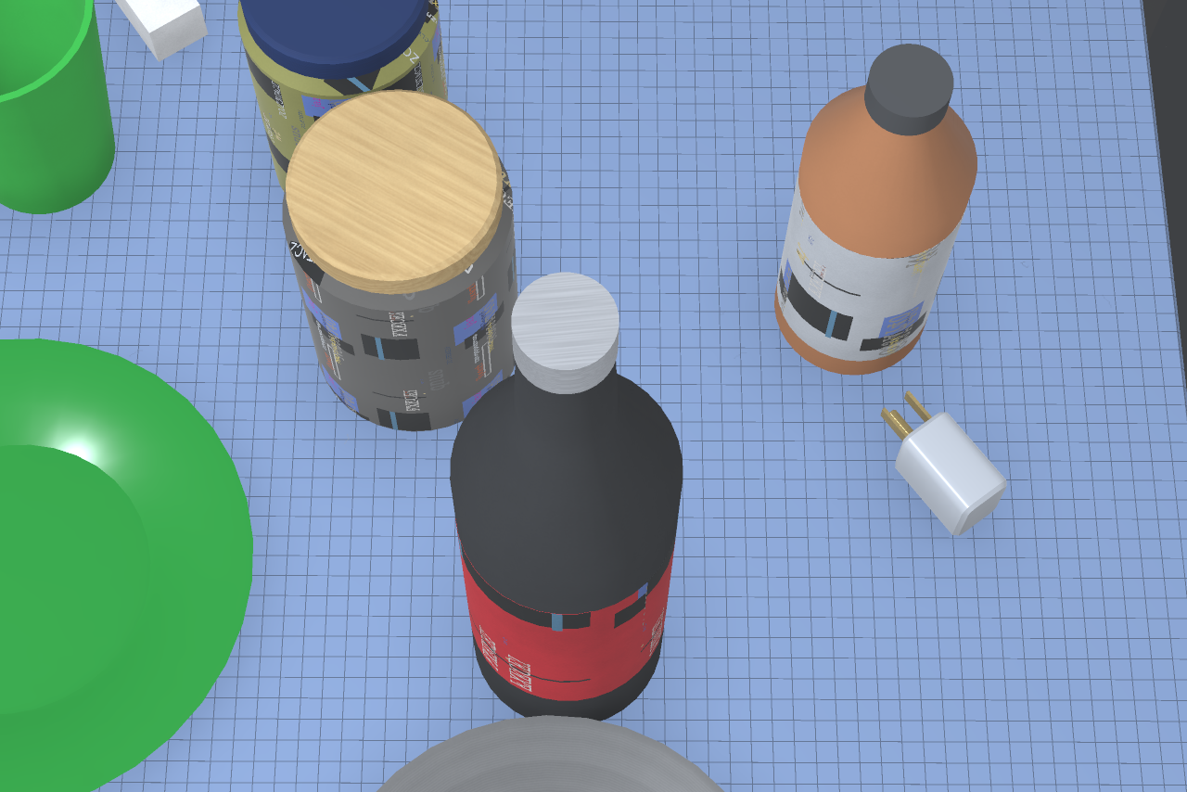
Which is nearer to the camera, would you say: the jar at (403, 257) or the bottle at (567, 512)?
(A) the jar
(B) the bottle

B

Which is nearer to the camera, would you say: the spot at (2, 323) or the spot at (318, 244)?
(A) the spot at (2, 323)
(B) the spot at (318, 244)

B

How far back from the lens is the charger at (946, 468)?
(A) 0.884 metres
(B) 1.881 metres

A

I want to know how far the spot at (459, 617) is from the camera.
(A) 0.893 metres
(B) 0.568 metres
(C) 1.403 metres

A

Tell me the distance from the camera to the spot at (26, 606).
(A) 0.889 metres
(B) 0.417 metres

A

